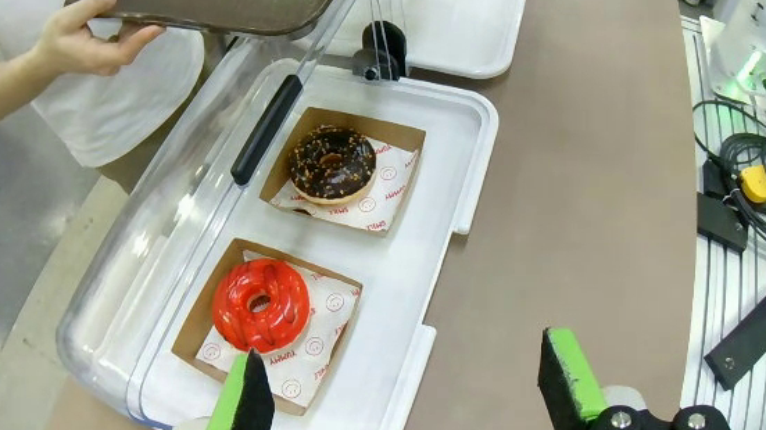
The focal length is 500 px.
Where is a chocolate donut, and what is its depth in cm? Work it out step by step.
Pixel: (333, 160)
Endpoints: (289, 164), (375, 164)
Apparent size = 375 - 289 = 86 px
Physical size: about 9.1 cm
Distance from the camera = focal length * physical size / apparent size = 500 * 9.1 / 86 = 52.9 cm
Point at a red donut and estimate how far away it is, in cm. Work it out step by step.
Pixel: (268, 329)
Endpoints: (212, 316), (307, 297)
Apparent size = sqrt((307 - 212)^2 + (316 - 297)^2) = 97 px
Physical size: about 9.1 cm
Distance from the camera = focal length * physical size / apparent size = 500 * 9.1 / 97 = 46.9 cm
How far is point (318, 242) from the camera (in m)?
0.503
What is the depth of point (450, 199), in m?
0.512
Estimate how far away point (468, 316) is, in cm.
45.6
